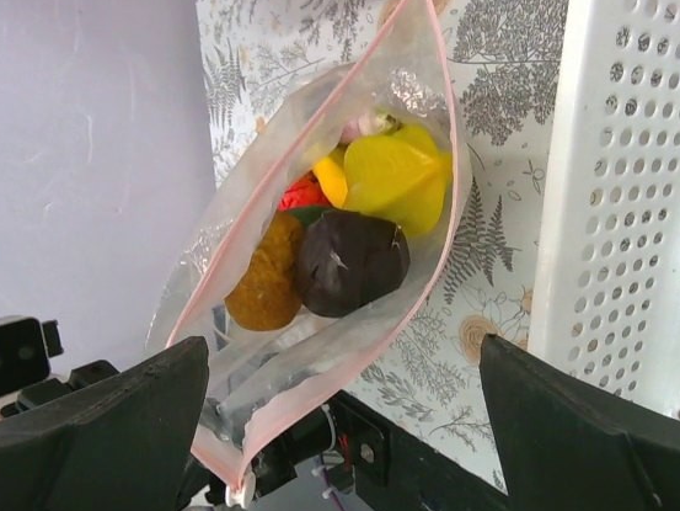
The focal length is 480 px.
* **the bag at pixel [296, 384] lateral offset:** 20mm to the left.
